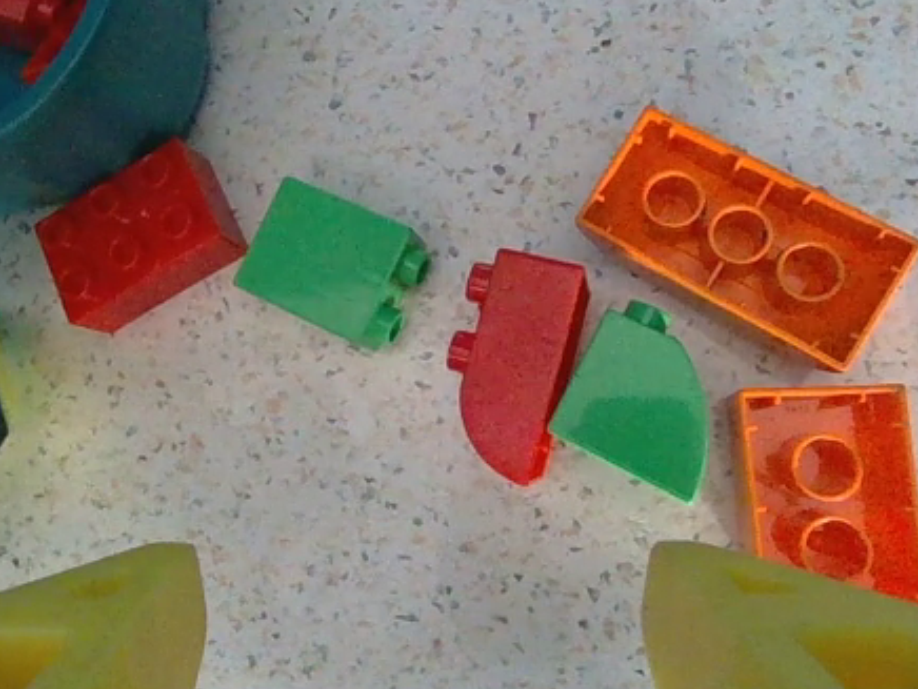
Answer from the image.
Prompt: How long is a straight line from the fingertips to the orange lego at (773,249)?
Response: 12.2cm

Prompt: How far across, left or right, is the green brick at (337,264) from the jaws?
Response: Left: 2.0cm

